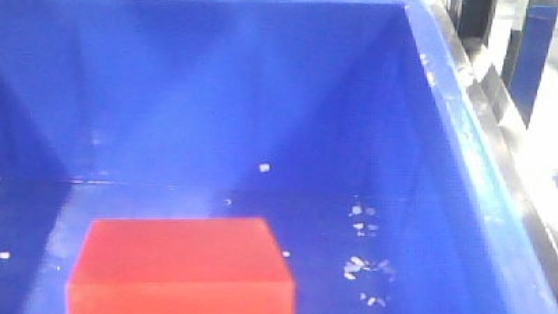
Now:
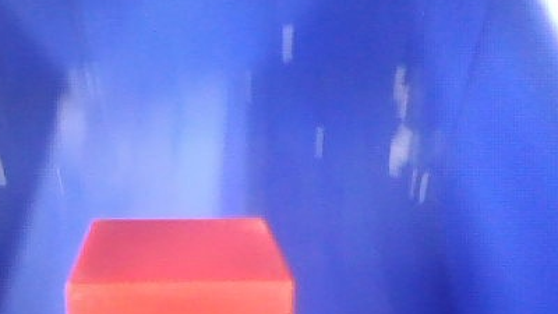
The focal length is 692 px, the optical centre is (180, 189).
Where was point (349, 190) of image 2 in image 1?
[307, 297]
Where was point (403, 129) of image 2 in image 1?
[356, 250]
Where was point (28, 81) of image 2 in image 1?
[37, 178]
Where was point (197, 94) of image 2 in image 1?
[183, 203]
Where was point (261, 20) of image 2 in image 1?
[243, 146]
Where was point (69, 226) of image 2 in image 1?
[61, 306]
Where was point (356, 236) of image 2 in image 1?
out of view
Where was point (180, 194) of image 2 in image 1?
hidden
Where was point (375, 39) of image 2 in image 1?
[338, 172]
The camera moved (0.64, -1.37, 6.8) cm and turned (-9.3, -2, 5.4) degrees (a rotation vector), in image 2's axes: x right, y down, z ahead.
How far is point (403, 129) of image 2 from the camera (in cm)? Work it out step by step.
In image 1: (356, 250)
Lens distortion: small
Without the rotation = (356, 250) rotated by (9.3, 2, -5.4) degrees = (382, 119)
Disparity in x = 382 - 403 = -21 px
Pixels from centre = 382 - 180 = 202 px
Depth = (focal length · move right - pixels from centre · move ahead) / disparity = (692 · 0.64 - 202 · 6.8) / (-21) = (442.88 - 1373.6) / (-21) = -930.72 / (-21) = 44.3 cm
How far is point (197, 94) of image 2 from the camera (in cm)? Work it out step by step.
In image 1: (183, 203)
Lens distortion: small
Without the rotation = (183, 203) rotated by (9.3, 2, -5.4) degrees = (203, 89)
Disparity in x = 203 - 197 = 6 px, too small to triangulate
Depth ≈ 48.5 cm
